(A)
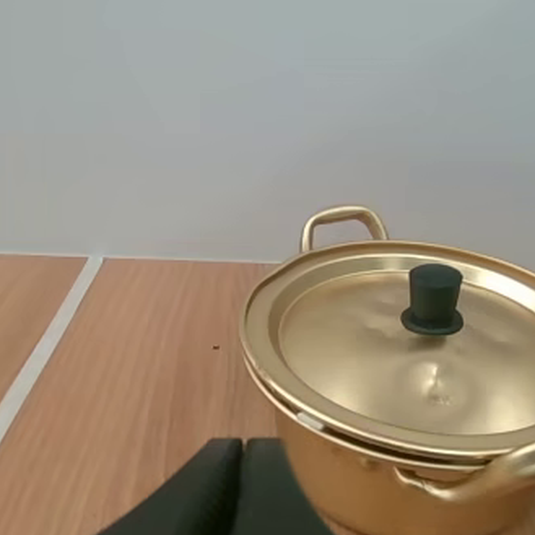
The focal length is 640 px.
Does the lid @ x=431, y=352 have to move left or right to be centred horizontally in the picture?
left
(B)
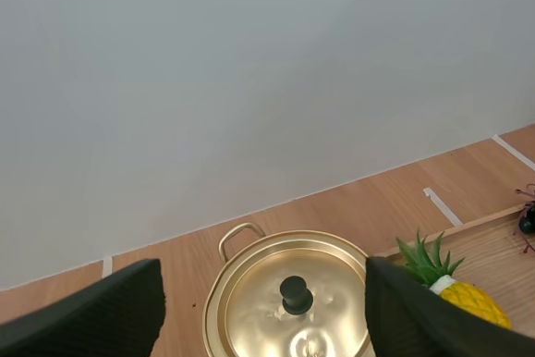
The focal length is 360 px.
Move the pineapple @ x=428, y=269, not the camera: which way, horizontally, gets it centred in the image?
left
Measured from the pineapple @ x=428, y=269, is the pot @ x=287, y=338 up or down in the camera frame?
down
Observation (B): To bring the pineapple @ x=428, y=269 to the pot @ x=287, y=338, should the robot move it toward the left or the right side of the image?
left
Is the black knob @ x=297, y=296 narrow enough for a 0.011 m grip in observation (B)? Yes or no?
No
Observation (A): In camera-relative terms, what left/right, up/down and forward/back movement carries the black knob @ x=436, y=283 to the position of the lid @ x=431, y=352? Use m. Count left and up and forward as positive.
[0.002, -0.029, -0.001]
